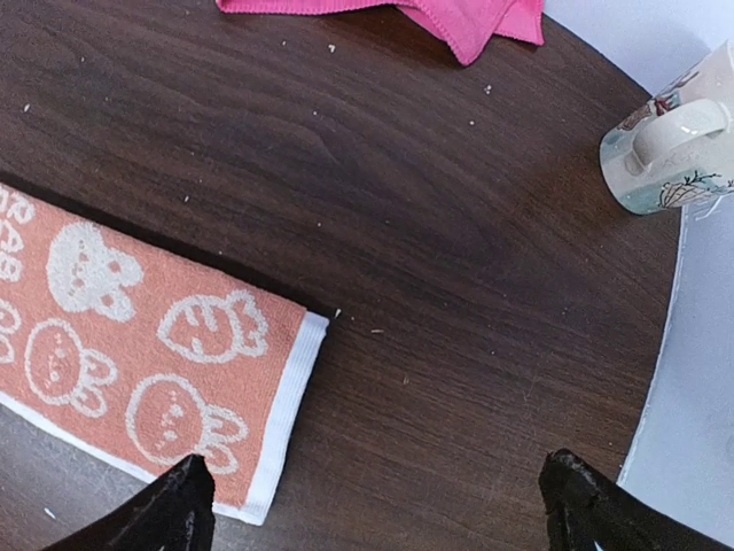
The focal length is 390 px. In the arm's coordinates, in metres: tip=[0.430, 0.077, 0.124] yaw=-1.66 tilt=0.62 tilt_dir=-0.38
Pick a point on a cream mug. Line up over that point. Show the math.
Cream mug: at (669, 169)
Where the gripper would land: (336, 410)
Error right in the picture ≈ 0.205 m
Error up in the picture ≈ 0.135 m
Picture right, in the arm's axes = (cos(yaw), sin(yaw)) = (cos(-1.66), sin(-1.66)) = (-0.089, -0.996)
Picture up, in the arm's axes = (-sin(yaw), cos(yaw)) = (0.996, -0.089)
Move = error right · picture right + error up · picture up = 0.205 · (-0.089, -0.996) + 0.135 · (0.996, -0.089) = (0.116, -0.216) m
Target = tip + move = (0.430, 0.077) + (0.116, -0.216) = (0.546, -0.139) m
Length of the move = √(0.116² + (-0.216)²) = 0.245 m
Lined up before the move (within 0.02 m)? 0.245 ≥ 0.02, so no
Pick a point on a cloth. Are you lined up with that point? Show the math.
Cloth: at (143, 356)
Where the gripper would land: (336, 410)
Error right in the picture ≈ -0.105 m
Error up in the picture ≈ 0.027 m
Picture right, in the arm's axes = (cos(yaw), sin(yaw)) = (cos(-1.66), sin(-1.66)) = (-0.089, -0.996)
Picture up, in the arm's axes = (-sin(yaw), cos(yaw)) = (0.996, -0.089)
Move = error right · picture right + error up · picture up = -0.105 · (-0.089, -0.996) + 0.027 · (0.996, -0.089) = (0.036, 0.102) m
Target = tip + move = (0.430, 0.077) + (0.036, 0.102) = (0.466, 0.179) m
Length of the move = √(0.036² + 0.102²) = 0.108 m
Lined up (within 0.02 m)? 0.108 ≥ 0.02, so no
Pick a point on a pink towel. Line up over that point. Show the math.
Pink towel: at (465, 23)
Where the gripper would land: (336, 410)
Error right in the picture ≈ 0.082 m
Error up in the picture ≈ 0.247 m
Picture right, in the arm's axes = (cos(yaw), sin(yaw)) = (cos(-1.66), sin(-1.66)) = (-0.089, -0.996)
Picture up, in the arm's axes = (-sin(yaw), cos(yaw)) = (0.996, -0.089)
Move = error right · picture right + error up · picture up = 0.082 · (-0.089, -0.996) + 0.247 · (0.996, -0.089) = (0.239, -0.104) m
Target = tip + move = (0.430, 0.077) + (0.239, -0.104) = (0.669, -0.027) m
Length of the move = √(0.239² + (-0.104)²) = 0.261 m
Lined up before the move (within 0.02 m)? 0.261 ≥ 0.02, so no
